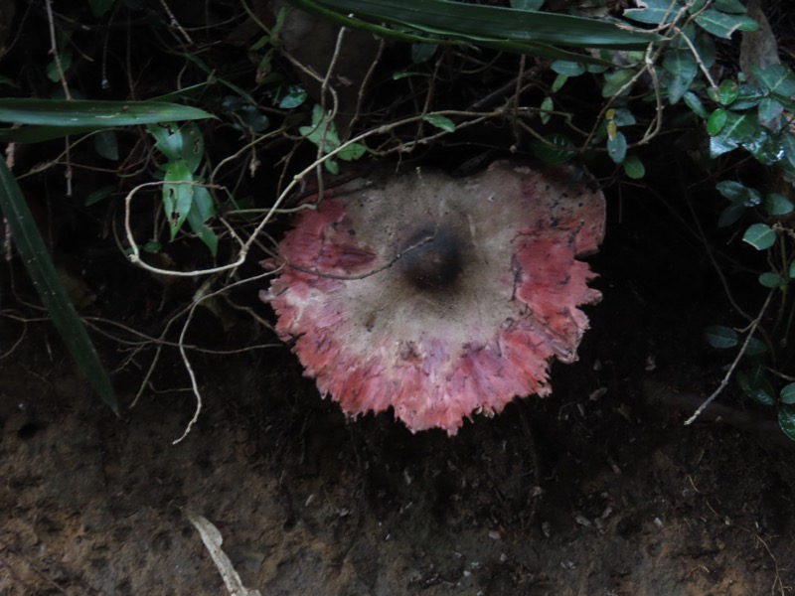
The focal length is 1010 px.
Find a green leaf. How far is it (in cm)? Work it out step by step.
Position in the image: (177, 194)
Opposite edges: (172, 239), (179, 159)
Size in the image = sqrt((179 - 172)**2 + (239 - 159)**2) = 80 px
Real size ~ 2.9 cm
Distance from the camera = focal length * real size / size in the image = 1010 * 2.9 / 80 = 36.6 cm
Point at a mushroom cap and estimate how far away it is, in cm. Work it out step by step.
Position in the image: (437, 289)
Opposite edges: (276, 328), (595, 247)
Size in the image = sqrt((595 - 276)**2 + (328 - 247)**2) = 329 px
Real size ~ 12.6 cm
Distance from the camera = focal length * real size / size in the image = 1010 * 12.6 / 329 = 38.7 cm
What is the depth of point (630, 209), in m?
0.44
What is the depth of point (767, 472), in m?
0.46
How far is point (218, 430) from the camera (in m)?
0.46
